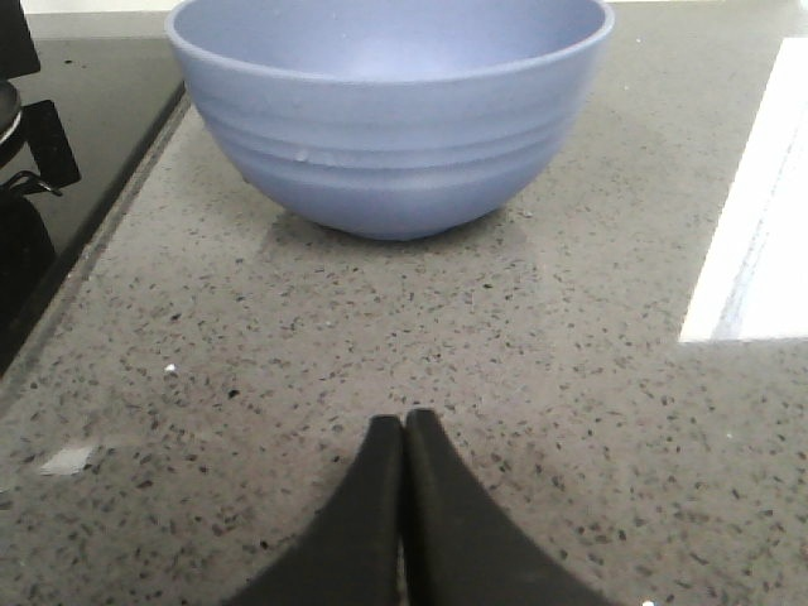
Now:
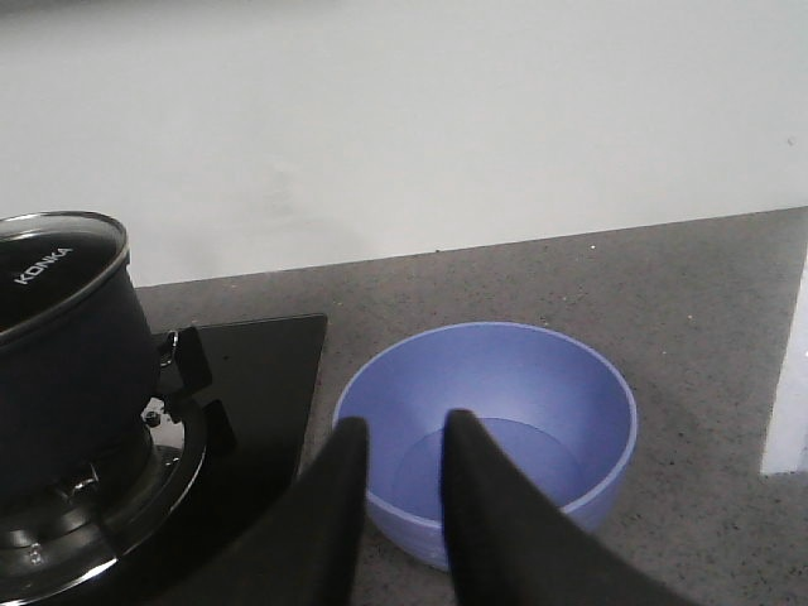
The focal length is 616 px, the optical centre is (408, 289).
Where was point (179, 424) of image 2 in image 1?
out of view
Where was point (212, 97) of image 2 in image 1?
out of view
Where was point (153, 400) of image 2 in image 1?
out of view
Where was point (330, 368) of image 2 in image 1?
hidden
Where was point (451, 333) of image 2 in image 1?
out of view
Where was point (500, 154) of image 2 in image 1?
out of view
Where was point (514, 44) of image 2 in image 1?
out of view
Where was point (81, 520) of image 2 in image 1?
out of view
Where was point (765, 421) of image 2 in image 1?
[745, 140]
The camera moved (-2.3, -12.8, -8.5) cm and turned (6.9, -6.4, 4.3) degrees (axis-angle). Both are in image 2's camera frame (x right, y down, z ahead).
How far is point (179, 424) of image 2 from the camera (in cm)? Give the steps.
Match in image 1: out of view, so can't triangulate
Depth ~ 42.1 cm
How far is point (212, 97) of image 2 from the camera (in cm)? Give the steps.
Match in image 1: out of view, so can't triangulate
Depth ~ 53.8 cm
